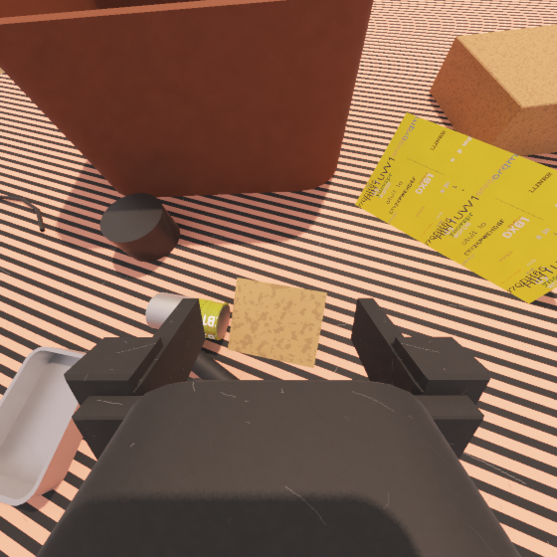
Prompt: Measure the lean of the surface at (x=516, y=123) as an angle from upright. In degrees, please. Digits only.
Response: 0

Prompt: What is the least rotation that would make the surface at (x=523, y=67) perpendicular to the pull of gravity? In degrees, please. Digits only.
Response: 0

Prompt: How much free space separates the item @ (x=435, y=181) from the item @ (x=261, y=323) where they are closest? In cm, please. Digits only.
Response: 9.8

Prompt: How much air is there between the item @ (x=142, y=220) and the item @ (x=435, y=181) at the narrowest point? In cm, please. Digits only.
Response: 16.5

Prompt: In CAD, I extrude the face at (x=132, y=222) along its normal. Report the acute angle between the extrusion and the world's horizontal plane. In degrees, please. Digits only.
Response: 90

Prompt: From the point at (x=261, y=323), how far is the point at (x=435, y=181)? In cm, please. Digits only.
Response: 16.7

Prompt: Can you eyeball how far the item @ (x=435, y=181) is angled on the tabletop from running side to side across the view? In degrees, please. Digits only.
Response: 42

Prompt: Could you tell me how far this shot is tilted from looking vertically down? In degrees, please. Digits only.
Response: 24

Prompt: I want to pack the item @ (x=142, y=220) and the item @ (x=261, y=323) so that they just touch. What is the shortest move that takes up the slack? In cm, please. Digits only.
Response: 7.8

